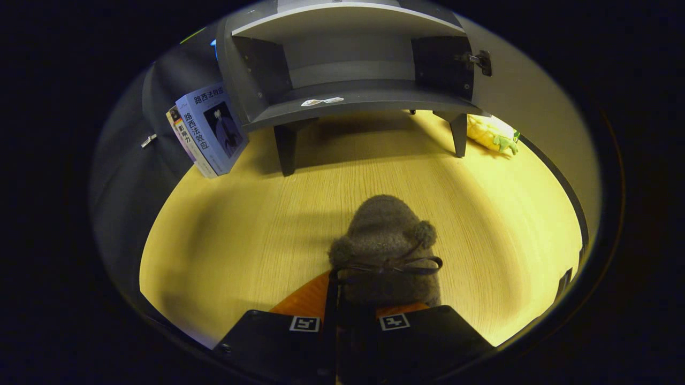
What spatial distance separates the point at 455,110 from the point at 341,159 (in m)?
0.21

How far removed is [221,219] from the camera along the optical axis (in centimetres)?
24.8

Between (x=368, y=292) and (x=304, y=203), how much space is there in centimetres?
18.2

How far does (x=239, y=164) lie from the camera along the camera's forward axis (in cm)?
35.7

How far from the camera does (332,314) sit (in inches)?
3.00

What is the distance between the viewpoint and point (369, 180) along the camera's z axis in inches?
10.47

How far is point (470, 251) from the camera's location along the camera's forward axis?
6.71 inches

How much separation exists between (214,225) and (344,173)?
25.2cm

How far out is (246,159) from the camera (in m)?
0.37

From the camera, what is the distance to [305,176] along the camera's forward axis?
0.948ft

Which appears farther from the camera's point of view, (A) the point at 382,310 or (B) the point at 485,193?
(B) the point at 485,193

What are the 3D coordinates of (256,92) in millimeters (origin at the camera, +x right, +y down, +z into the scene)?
(-139, -189, 194)

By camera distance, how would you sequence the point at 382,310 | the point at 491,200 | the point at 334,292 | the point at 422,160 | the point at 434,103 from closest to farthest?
the point at 382,310
the point at 334,292
the point at 434,103
the point at 491,200
the point at 422,160

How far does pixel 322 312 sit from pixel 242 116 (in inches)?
10.16

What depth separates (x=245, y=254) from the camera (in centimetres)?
20.2

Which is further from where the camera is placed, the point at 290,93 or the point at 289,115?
the point at 290,93

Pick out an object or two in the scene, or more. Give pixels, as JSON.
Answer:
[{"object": "cabinet door", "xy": [527, 101]}, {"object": "yellow plush toy", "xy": [489, 133]}, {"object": "fuzzy brown shoe", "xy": [386, 243]}]

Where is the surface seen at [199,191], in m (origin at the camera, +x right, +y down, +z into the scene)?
(-0.350, -0.022, 0.309)
